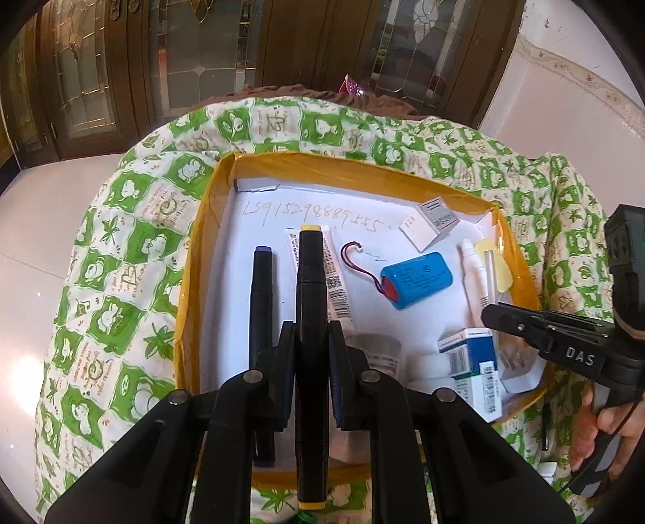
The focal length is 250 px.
Q1. Depth to the blue-white carton @ (472,363), please.
[a] 29 cm
[b] 14 cm
A1. [b] 14 cm

Q2. Tell me the distance from the viewpoint to the point at (434,278).
[a] 3 cm
[b] 19 cm
[c] 6 cm
[d] 10 cm
A2. [b] 19 cm

Q3. Of the point at (99,258) and the point at (435,154), which one is farther from the camera?
[a] the point at (99,258)
[b] the point at (435,154)
A3. [b] the point at (435,154)

Q4. camera distance: the point at (491,394) less than the point at (236,87)?
[a] Yes
[b] No
A4. [a] Yes

Q5. Compare the depth of the point at (163,113) and the point at (170,254); which is closer to the camera?
[a] the point at (170,254)
[b] the point at (163,113)
A5. [a] the point at (170,254)

Q6. Next, the distance between the point at (170,254) and the blue-white carton @ (472,363).
[a] 24 cm
[b] 14 cm
A6. [a] 24 cm

